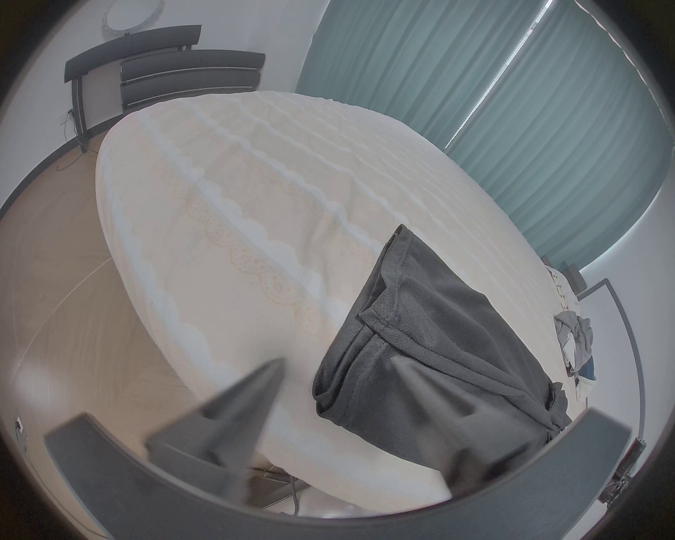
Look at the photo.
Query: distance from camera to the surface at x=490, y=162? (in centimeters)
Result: Depth: 100.7 cm.
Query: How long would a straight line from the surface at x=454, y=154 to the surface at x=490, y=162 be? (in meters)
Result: Close to 0.293 m.
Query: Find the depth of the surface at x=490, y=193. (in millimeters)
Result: Its depth is about 1132 mm.
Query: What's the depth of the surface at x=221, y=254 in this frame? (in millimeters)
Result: That's 106 mm.
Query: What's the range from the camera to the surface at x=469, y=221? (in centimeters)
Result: Looks like 34.1 cm.
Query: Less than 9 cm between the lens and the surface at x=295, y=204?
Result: No
